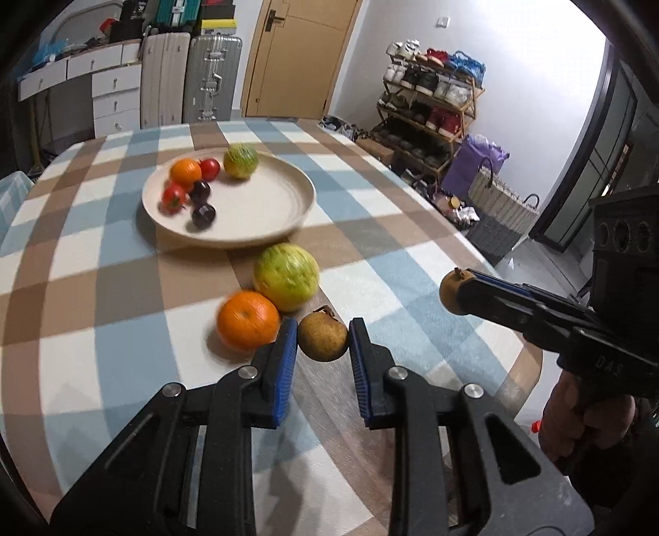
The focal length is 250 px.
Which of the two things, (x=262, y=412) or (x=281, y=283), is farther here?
(x=281, y=283)

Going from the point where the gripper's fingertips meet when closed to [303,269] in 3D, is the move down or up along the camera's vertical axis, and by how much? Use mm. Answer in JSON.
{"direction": "up", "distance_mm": 27}

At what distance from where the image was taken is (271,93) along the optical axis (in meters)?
1.93

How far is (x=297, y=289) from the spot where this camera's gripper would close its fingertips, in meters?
0.04

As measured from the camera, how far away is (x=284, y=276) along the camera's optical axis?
0.17 metres

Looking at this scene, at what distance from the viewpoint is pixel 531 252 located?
5.221 ft

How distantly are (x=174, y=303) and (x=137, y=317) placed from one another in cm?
3.4

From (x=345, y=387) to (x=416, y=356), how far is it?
71 mm

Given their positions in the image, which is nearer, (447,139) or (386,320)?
(386,320)

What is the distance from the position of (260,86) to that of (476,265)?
7.493ft

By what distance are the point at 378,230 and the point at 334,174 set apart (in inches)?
5.62

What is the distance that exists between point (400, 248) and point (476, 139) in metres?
1.32

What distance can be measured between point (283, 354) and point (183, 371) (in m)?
0.10

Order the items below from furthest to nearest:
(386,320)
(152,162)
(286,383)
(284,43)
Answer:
(284,43)
(152,162)
(386,320)
(286,383)

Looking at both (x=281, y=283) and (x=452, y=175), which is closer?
(x=281, y=283)

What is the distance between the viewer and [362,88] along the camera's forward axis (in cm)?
196.9

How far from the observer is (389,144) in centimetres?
156.5

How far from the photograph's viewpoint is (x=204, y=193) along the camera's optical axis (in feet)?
0.81

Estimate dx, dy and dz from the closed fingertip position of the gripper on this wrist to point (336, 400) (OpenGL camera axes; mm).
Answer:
(9, -61, -22)

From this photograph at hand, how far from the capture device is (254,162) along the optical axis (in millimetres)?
296

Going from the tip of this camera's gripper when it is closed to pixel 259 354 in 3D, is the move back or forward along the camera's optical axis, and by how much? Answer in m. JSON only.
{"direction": "back", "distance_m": 0.035}

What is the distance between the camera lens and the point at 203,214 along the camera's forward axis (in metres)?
0.22

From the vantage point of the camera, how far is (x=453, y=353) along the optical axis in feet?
0.66

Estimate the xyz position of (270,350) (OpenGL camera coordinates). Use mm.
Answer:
(-22, -38, -98)

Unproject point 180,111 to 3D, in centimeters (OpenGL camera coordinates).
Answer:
(-93.0, 95.2, -125.6)

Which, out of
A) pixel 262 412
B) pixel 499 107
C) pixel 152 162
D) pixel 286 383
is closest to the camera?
pixel 262 412

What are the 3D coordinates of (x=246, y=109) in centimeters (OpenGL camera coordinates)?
(-69.5, 134.6, -193.2)
